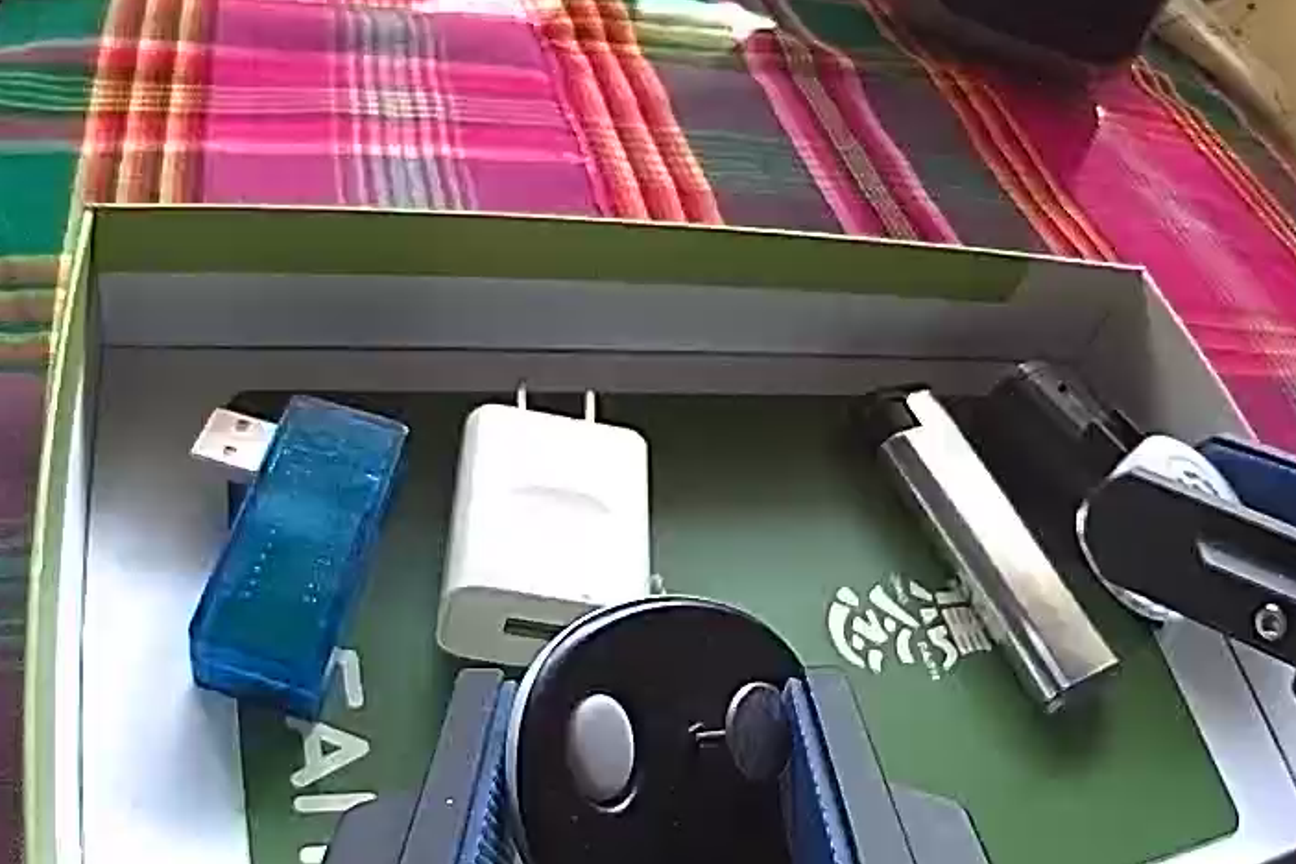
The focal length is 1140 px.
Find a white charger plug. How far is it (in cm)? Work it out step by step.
Position in the image: (545, 532)
Edge pixels: (450, 522), (651, 550)
Size in pixels = sqrt((651 - 450)**2 + (550 - 522)**2) = 203 px
True size ~ 3.3 cm
Distance = focal length * true size / size in pixels = 1140 * 3.3 / 203 = 18.5 cm
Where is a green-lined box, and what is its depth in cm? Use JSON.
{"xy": [554, 255], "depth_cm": 21.5}
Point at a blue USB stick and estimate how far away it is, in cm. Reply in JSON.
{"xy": [300, 545], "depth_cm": 17.0}
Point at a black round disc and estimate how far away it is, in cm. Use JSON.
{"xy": [656, 781], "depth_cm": 11.1}
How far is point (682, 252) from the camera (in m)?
0.224
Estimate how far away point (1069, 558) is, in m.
0.236
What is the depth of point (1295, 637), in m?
0.139
